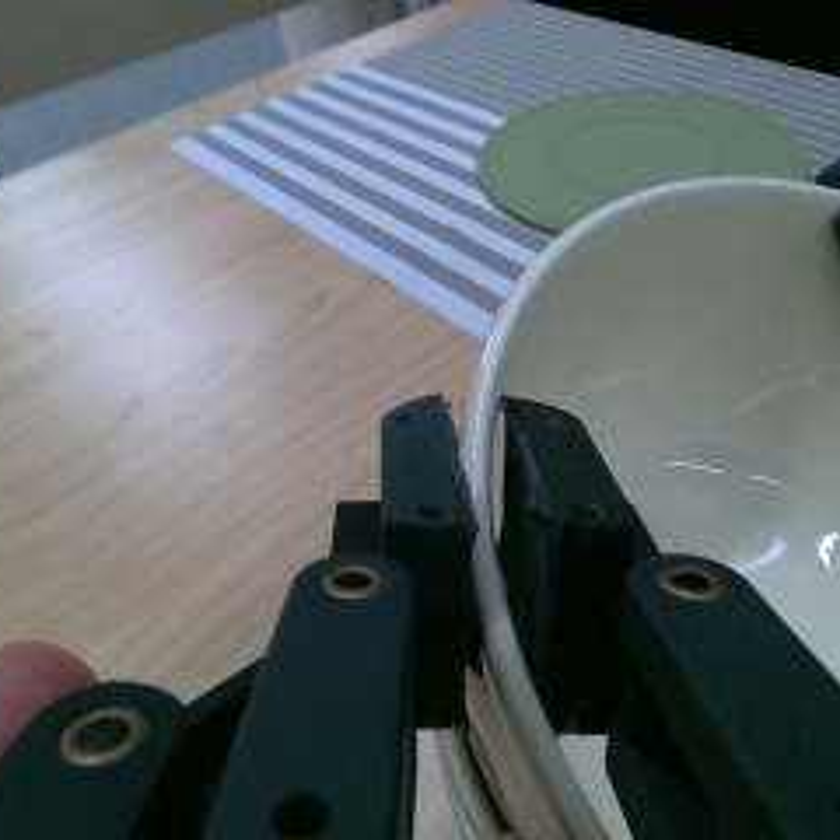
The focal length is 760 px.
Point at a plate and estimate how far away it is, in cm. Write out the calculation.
Position in the image: (638, 159)
Opposite edges: (479, 182), (770, 119)
Apparent size = sqrt((770 - 479)^2 + (182 - 119)^2) = 298 px
Actual size ≈ 16.1 cm
Depth = focal length * actual size / apparent size = 760 * 16.1 / 298 = 41.1 cm
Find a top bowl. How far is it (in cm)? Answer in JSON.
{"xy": [792, 400], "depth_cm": 14.5}
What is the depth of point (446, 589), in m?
0.075
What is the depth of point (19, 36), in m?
1.339
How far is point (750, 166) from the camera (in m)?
0.369
